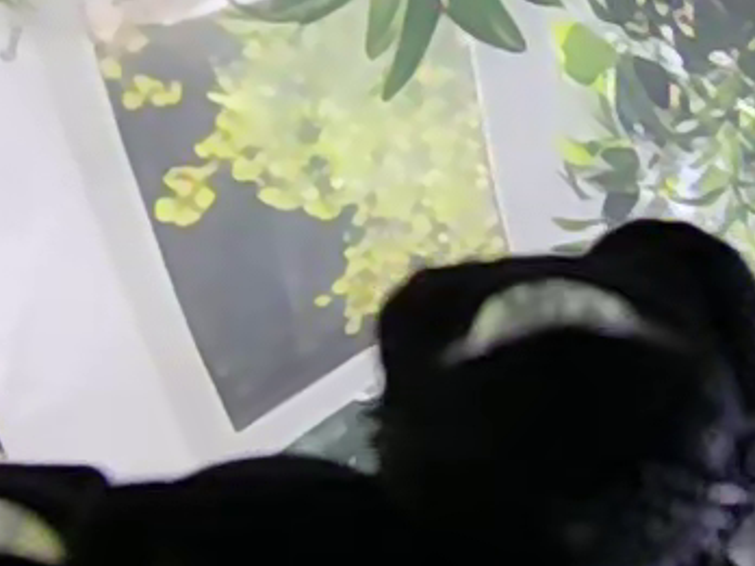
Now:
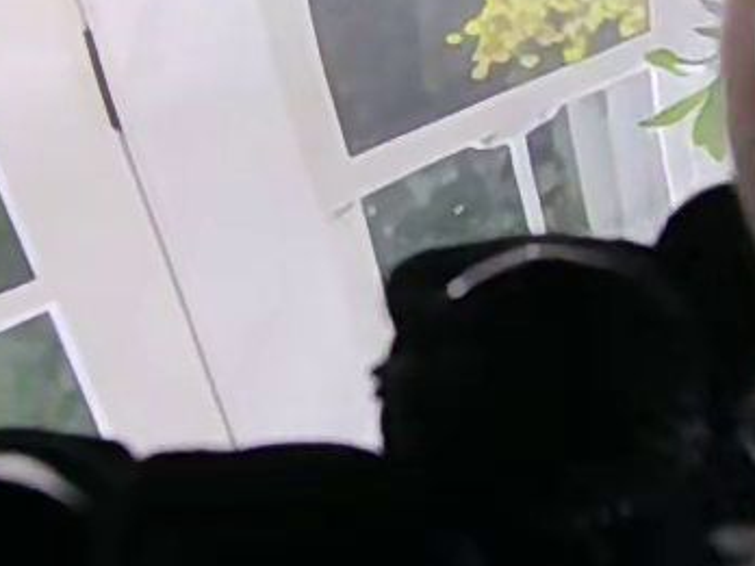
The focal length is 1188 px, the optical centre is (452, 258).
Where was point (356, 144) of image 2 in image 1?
[241, 418]
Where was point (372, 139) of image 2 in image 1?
[256, 411]
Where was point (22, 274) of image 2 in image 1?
out of view
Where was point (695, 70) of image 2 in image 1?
hidden
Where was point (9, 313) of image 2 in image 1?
out of view
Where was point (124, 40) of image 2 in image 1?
out of view
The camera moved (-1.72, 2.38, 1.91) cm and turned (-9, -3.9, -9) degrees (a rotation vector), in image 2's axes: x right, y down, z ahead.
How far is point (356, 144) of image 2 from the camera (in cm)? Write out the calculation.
In image 1: (241, 418)
Lens distortion: small
Corrected for the turn = (241, 418) rotated by (9, 3.9, 9) degrees = (317, 202)
Parallax in y = 202 - 144 = 58 px
Pixels from centre = 202 - 258 = -56 px
Depth = (focal length * move down - pixels from centre * move ahead) / parallax = (1188 * 2.38 - (-56) * 1.91) / 58 = (2827.44 - (-106.96)) / 58 = 2934.4 / 58 = 50.6 cm
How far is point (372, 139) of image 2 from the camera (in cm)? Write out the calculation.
In image 1: (256, 411)
Lens distortion: small
Corrected for the turn = (256, 411) rotated by (9, 3.9, 9) degrees = (332, 198)
Parallax in y = 198 - 139 = 59 px
Pixels from centre = 198 - 258 = -60 px
Depth = (focal length * move down - pixels from centre * move ahead) / parallax = (1188 * 2.38 - (-60) * 1.91) / 59 = (2827.44 - (-114.6)) / 59 = 2942.04 / 59 = 49.9 cm
